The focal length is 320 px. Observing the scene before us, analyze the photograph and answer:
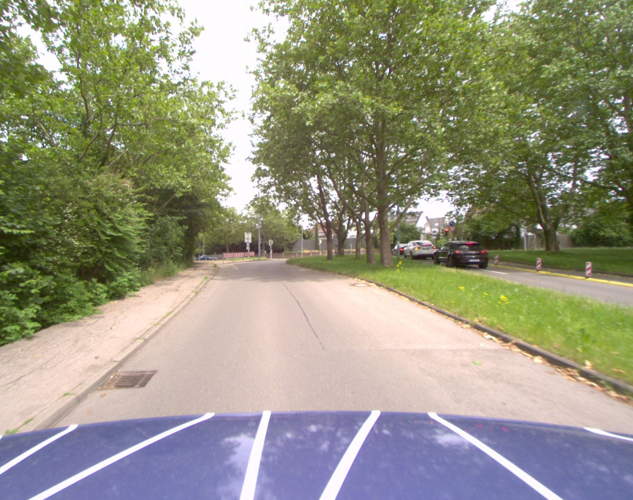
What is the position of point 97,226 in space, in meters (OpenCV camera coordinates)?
(-5.25, -0.55, 6.97)

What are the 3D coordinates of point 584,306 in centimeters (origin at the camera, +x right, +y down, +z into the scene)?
(593, 129, 838)

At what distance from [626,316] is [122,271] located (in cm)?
1204

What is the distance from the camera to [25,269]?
5262 millimetres

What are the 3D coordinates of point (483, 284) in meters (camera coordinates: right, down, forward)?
(5.43, 1.16, 11.88)

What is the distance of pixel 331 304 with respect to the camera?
28.2 ft

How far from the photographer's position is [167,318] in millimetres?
6987

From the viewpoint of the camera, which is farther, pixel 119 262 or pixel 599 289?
pixel 599 289

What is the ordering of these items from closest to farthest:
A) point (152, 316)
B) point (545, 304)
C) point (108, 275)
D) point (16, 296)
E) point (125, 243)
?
1. point (16, 296)
2. point (152, 316)
3. point (108, 275)
4. point (545, 304)
5. point (125, 243)

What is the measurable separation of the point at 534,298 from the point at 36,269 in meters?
11.5

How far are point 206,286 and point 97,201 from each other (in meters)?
6.04

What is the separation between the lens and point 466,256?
19731mm

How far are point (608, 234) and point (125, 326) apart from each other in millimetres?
74503

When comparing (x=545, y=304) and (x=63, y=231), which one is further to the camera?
(x=545, y=304)

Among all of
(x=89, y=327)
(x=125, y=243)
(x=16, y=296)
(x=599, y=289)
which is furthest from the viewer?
(x=599, y=289)

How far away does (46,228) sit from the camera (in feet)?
18.3

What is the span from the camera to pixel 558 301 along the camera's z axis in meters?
9.14

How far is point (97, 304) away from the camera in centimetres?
697

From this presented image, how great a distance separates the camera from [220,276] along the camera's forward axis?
18.3 m

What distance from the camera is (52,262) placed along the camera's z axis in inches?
229

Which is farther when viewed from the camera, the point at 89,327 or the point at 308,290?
the point at 308,290

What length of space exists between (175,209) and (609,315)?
24059 millimetres

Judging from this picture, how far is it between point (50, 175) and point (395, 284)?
1020 centimetres
